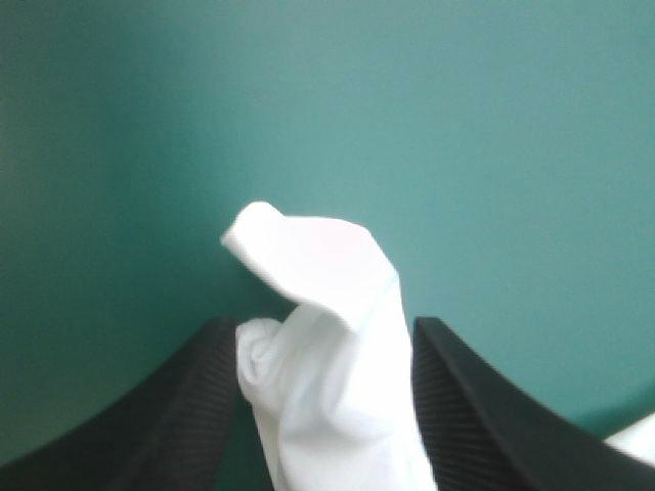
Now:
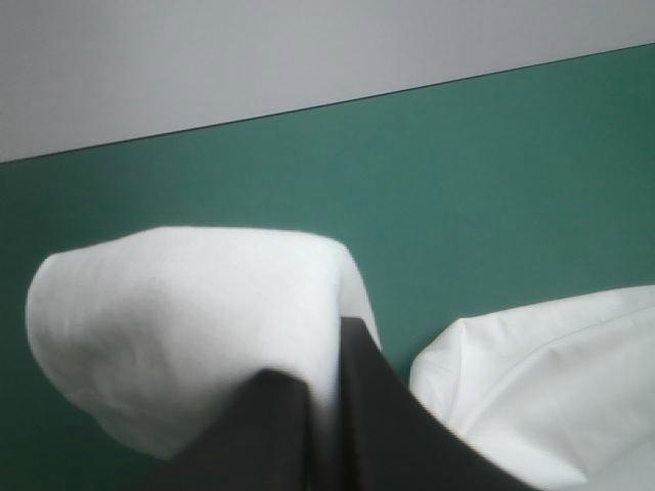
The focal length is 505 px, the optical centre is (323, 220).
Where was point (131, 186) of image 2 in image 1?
out of view
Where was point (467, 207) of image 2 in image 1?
out of view
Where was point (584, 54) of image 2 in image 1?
out of view
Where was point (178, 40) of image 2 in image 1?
out of view
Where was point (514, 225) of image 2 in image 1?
out of view
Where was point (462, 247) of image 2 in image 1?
out of view
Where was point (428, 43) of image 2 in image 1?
out of view
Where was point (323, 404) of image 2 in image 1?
moved
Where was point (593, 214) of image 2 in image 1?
out of view
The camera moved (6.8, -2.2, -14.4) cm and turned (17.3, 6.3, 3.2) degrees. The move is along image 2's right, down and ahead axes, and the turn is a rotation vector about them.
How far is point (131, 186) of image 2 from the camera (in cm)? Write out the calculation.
Same point in image 1: out of view, so can't triangulate
Depth by eye ≈ 38.9 cm
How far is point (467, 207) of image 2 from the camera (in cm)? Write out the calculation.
Same point in image 1: out of view, so can't triangulate
Depth by eye ≈ 43.5 cm
